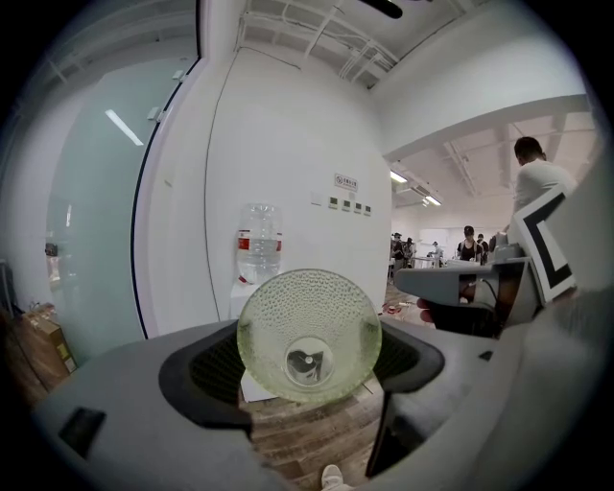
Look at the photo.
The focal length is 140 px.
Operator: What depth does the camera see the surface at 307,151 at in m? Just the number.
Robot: 1.07
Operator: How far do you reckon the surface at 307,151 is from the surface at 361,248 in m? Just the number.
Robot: 1.00
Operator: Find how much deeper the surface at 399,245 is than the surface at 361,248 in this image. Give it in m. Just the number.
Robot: 3.68
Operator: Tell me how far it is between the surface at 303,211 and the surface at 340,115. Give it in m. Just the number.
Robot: 1.18
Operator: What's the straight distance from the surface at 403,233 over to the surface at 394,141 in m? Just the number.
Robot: 5.19
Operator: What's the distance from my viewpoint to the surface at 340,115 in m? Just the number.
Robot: 1.20
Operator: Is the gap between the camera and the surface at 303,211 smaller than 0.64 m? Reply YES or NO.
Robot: NO.
